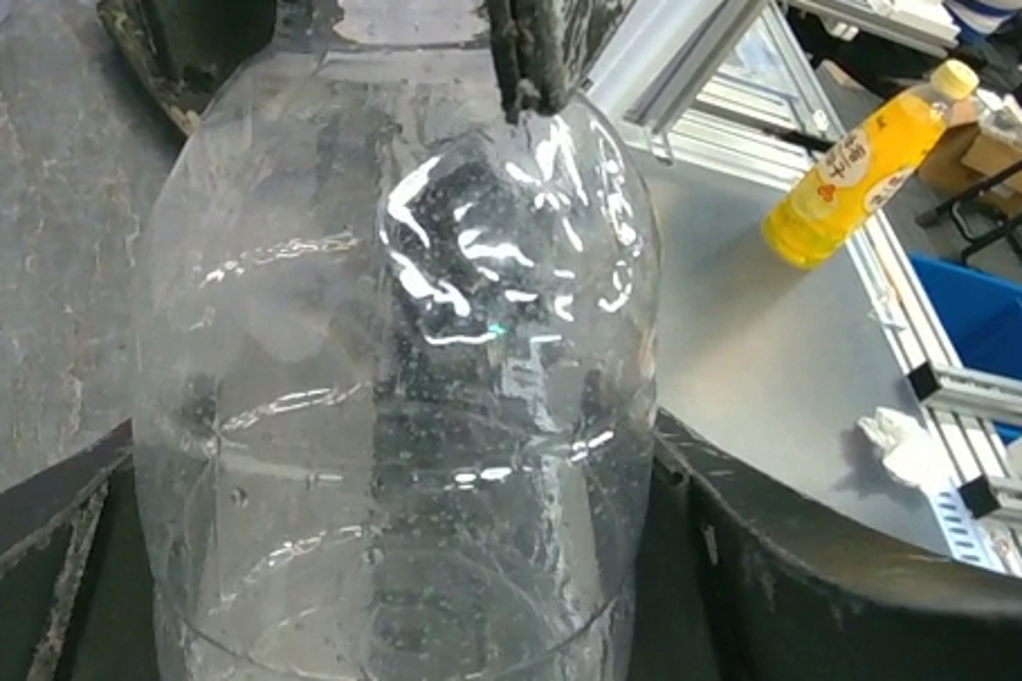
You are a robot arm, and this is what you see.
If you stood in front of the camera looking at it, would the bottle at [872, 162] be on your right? no
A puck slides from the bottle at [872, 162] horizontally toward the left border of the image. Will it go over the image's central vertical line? yes
